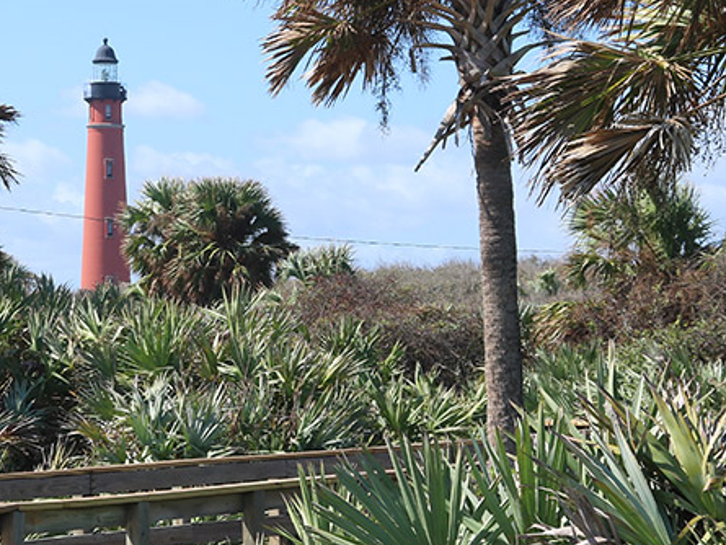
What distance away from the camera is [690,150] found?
11943mm

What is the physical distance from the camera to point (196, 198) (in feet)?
91.0

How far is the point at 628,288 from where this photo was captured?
23.2 m

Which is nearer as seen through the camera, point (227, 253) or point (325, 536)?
point (325, 536)

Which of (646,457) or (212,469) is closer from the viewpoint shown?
(646,457)

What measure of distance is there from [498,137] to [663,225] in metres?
9.09

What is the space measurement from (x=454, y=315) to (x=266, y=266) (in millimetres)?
4621

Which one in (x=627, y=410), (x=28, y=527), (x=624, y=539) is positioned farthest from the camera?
(x=28, y=527)

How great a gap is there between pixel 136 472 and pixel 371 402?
539 centimetres

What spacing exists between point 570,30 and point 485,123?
1.71 meters

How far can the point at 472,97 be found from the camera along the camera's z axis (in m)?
15.3

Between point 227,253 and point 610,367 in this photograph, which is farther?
point 227,253

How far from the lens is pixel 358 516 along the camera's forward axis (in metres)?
4.69

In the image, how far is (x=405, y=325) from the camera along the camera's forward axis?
2320 cm

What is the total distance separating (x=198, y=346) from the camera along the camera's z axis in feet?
52.3

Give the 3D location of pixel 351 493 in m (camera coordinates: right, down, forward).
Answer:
(-0.04, 0.71, 4.85)

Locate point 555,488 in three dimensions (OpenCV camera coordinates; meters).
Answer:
(0.56, 0.64, 4.57)

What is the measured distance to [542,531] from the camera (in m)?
4.40

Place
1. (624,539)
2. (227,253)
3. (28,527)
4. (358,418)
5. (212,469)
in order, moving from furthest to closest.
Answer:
(227,253) → (358,418) → (212,469) → (28,527) → (624,539)

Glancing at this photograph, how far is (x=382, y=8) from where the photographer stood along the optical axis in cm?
1577

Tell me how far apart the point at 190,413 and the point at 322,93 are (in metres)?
4.63

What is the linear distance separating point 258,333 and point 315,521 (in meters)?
11.6

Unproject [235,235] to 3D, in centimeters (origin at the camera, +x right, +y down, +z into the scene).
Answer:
(-230, -67, 2731)
